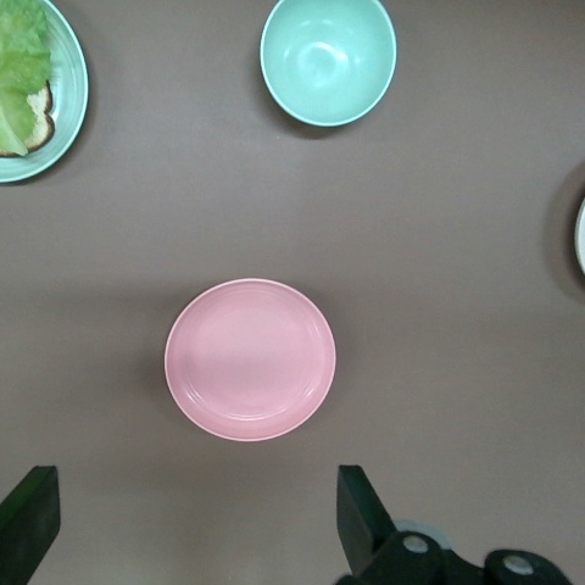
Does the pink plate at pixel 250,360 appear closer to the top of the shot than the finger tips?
Yes.
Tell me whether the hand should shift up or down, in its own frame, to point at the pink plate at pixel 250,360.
Down.
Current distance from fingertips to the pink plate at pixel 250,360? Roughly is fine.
0.41 metres.
